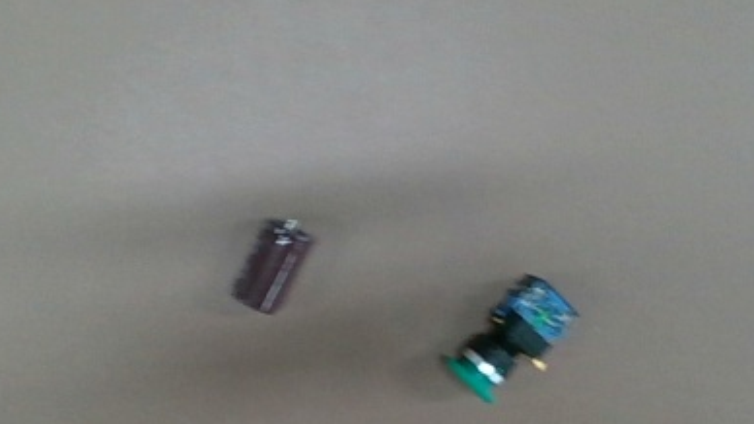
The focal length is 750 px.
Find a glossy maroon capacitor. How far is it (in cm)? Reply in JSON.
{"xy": [278, 251], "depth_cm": 43.6}
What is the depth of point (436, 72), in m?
0.447
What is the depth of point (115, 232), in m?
0.455
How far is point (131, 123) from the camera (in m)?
0.445
